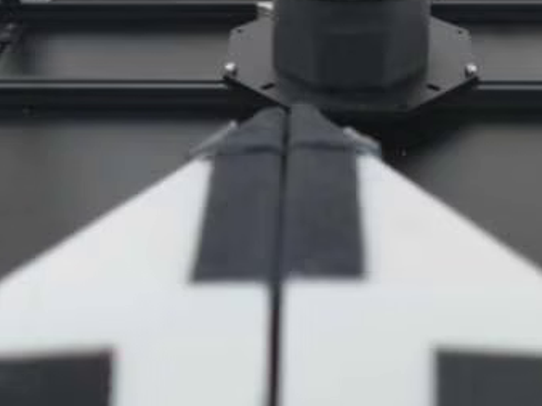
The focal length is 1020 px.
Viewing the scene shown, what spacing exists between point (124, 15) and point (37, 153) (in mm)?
227

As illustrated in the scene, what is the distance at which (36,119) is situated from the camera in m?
0.802

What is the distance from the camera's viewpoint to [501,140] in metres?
0.758

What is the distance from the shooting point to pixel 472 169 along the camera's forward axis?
724 millimetres

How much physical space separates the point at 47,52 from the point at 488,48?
1.258 feet

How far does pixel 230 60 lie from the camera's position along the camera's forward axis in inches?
31.26

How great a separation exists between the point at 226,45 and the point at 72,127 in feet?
0.563

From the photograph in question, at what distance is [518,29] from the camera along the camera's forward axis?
0.910 metres

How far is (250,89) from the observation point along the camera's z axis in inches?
29.72

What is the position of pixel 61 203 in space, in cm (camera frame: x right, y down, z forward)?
(-14.3, 0.0, 70.0)

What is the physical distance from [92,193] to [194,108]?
13.0cm

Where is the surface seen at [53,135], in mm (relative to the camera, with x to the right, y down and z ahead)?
(-166, -51, 778)

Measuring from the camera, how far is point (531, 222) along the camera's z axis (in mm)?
668

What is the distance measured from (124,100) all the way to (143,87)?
20 millimetres

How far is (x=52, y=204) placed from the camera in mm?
698

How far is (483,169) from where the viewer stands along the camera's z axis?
0.724 metres

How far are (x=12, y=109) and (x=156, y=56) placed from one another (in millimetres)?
135

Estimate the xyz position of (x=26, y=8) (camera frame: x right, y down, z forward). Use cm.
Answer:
(-22.5, -17.9, 93.2)
